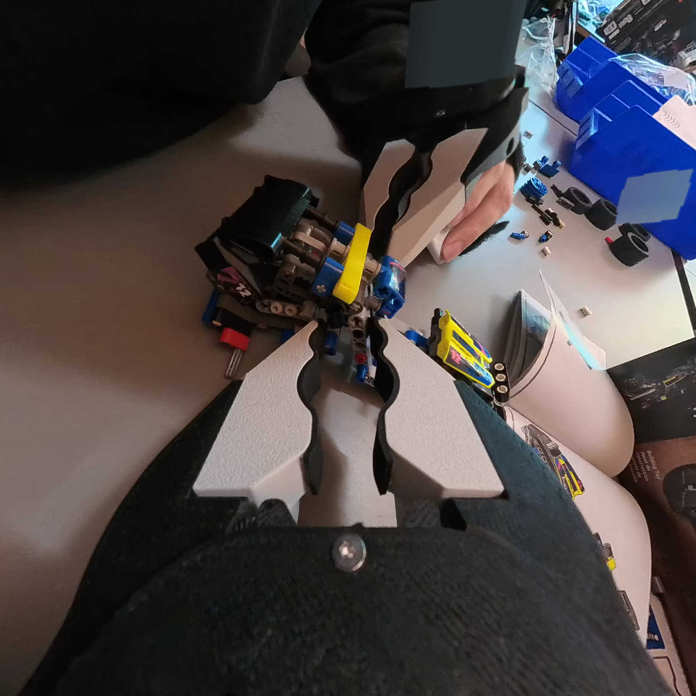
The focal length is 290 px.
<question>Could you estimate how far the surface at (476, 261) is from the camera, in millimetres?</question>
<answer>Maybe 285 mm.</answer>
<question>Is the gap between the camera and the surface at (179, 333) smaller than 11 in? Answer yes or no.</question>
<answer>yes</answer>
